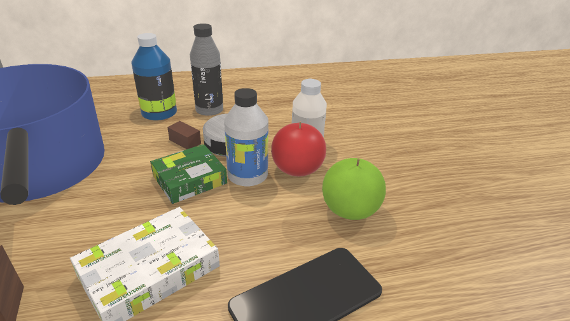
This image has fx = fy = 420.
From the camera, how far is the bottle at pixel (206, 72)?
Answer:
about 72.9 centimetres
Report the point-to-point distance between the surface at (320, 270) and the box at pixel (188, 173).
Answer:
about 23.2 centimetres
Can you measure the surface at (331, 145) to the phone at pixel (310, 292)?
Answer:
about 30.4 centimetres
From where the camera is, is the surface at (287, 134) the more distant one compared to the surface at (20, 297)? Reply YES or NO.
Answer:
YES
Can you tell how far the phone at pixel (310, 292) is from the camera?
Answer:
about 46.5 centimetres
